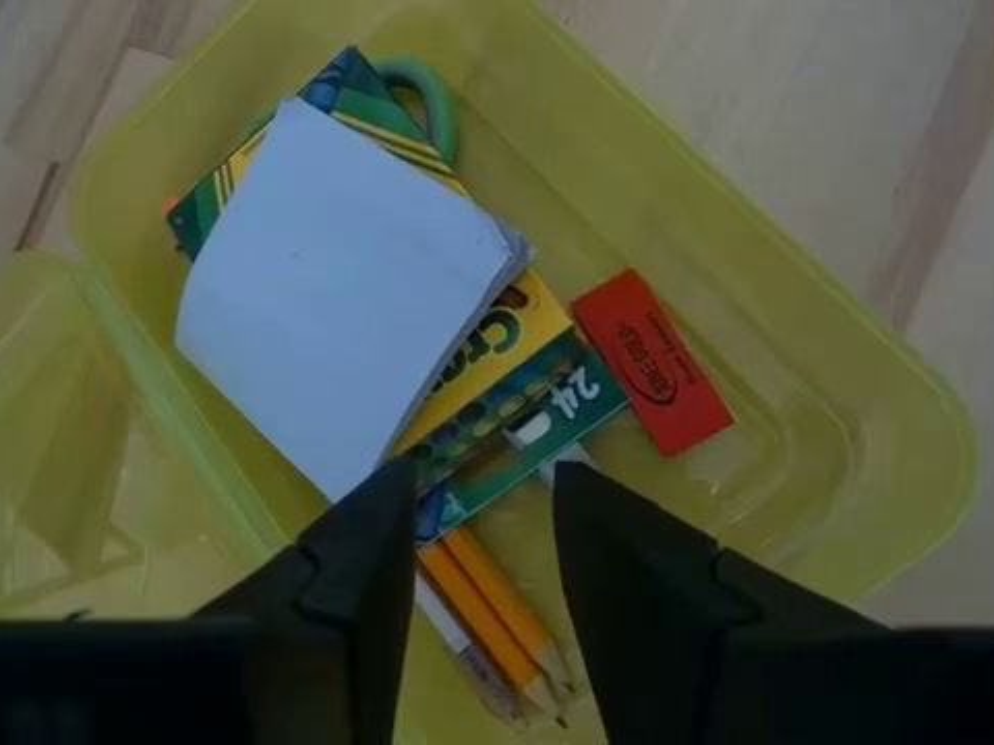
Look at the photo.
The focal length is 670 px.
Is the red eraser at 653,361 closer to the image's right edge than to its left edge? Yes
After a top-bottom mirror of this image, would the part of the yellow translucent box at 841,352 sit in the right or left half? Right
